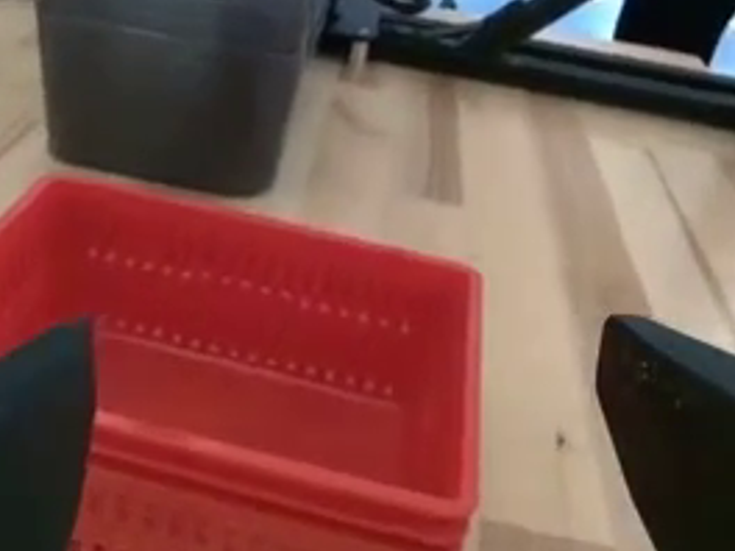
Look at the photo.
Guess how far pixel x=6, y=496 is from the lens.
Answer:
About 8 centimeters
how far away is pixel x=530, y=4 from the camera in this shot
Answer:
About 67 centimeters
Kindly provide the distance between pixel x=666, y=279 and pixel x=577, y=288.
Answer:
About 6 centimeters
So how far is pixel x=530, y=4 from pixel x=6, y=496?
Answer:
About 65 centimeters
